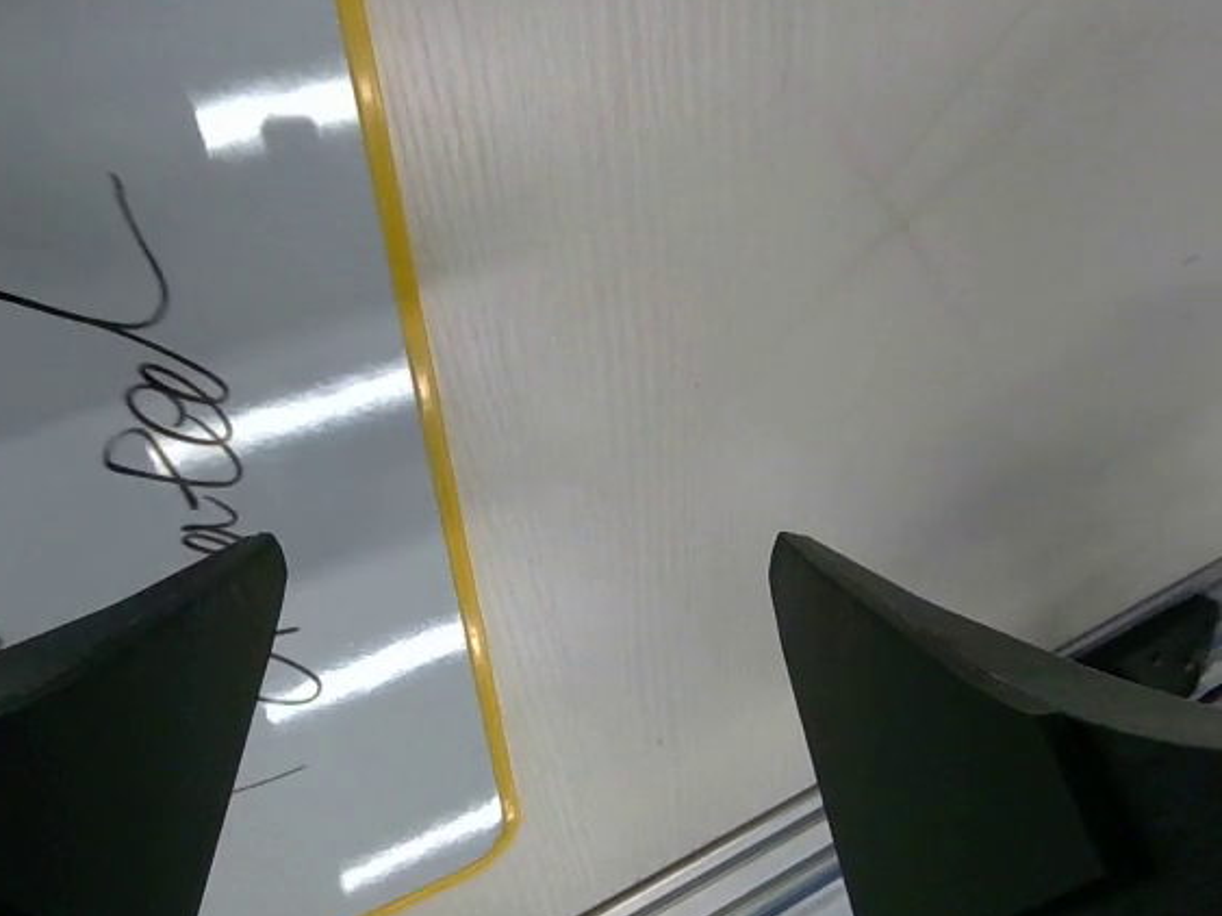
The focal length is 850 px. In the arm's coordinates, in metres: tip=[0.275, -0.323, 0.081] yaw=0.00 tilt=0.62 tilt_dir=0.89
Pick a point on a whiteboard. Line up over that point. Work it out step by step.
Whiteboard: at (124, 320)
Going straight down, the gripper lands at: (403, 413)
Gap right in the picture ≈ -0.059 m
Gap up in the picture ≈ 0.031 m
Picture right, in the arm's axes = (cos(yaw), sin(yaw)) = (cos(0.00), sin(0.00)) = (1.000, 0.000)
Picture up, in the arm's axes = (-sin(yaw), cos(yaw)) = (0.000, 1.000)
Move = gap right × picture right + gap up × picture up = -0.059 × (1.000, 0.000) + 0.031 × (0.000, 1.000) = (-0.059, 0.031) m
Target = tip + move = (0.275, -0.323) + (-0.059, 0.031) = (0.216, -0.292) m
Distance to move = √((-0.059)² + 0.031²) = 0.067 m
Lined up already (within 0.02 m)? 0.067 ≥ 0.02, so no
